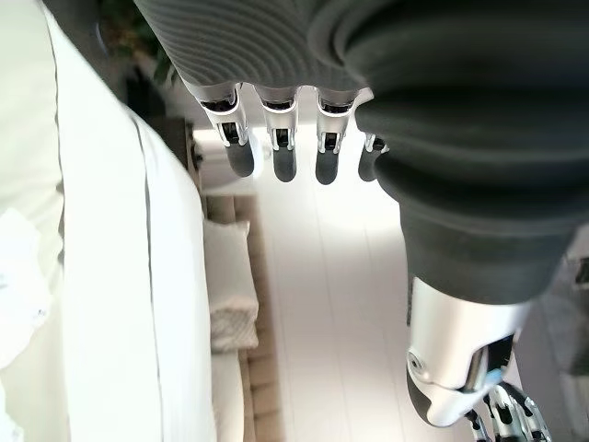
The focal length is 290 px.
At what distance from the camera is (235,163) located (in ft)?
0.545

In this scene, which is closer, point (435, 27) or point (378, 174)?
point (435, 27)

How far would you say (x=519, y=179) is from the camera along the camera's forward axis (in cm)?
5.2

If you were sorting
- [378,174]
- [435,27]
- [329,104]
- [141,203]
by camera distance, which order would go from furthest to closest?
[141,203] > [329,104] > [378,174] > [435,27]

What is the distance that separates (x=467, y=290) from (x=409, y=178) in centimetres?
3.0

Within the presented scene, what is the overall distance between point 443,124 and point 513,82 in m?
0.011

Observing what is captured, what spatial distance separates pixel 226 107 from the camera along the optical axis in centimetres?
13.0

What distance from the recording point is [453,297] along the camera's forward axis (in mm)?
71

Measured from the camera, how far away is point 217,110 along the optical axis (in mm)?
130

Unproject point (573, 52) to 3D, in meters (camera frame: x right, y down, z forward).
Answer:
(0.041, -0.028, 0.042)

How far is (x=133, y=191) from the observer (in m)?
0.794

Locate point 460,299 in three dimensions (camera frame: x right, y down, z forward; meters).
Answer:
(0.039, 0.015, 0.070)

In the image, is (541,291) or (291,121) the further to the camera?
(291,121)

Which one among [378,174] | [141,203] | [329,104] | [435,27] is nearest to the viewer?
[435,27]

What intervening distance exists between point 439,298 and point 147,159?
3.297ft

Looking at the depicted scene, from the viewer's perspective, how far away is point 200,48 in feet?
0.256

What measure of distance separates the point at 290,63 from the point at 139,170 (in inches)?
35.77

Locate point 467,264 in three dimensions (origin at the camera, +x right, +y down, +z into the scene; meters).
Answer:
(0.037, 0.006, 0.065)

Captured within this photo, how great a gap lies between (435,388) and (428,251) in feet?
0.150

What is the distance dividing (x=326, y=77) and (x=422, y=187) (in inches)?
1.63

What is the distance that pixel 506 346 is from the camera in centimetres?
7.4

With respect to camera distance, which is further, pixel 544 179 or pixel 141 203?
pixel 141 203

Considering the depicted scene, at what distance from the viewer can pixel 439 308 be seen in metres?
0.075
